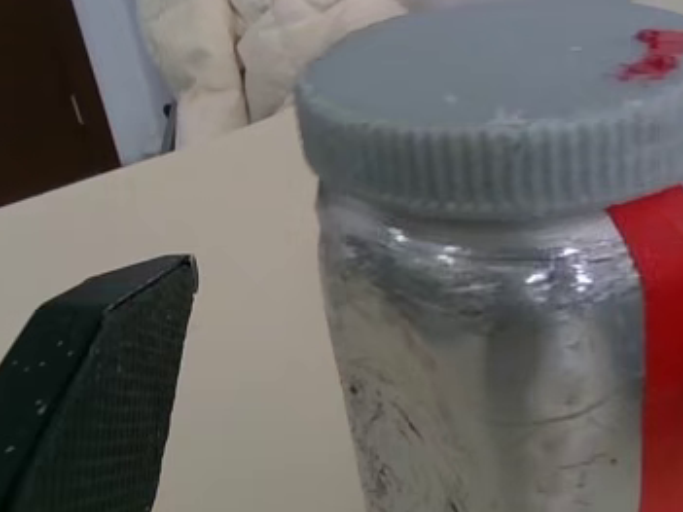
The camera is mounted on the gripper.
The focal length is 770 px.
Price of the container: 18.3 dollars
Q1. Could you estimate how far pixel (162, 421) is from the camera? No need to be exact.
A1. 4 inches.

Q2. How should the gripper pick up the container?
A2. Grip it gently around its sides and keep it upright while lifting.

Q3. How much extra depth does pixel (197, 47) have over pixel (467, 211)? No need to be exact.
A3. 37 inches.

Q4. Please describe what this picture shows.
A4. A close-up of a silvery container with a grey screw-type lid and a red strip on its side stands on a pale surface, with a dark gripper finger at the left and puffy off-white fabric behind.

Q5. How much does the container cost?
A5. The container costs 18.3 dollars.

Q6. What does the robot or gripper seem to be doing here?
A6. Possibly reaching for a container

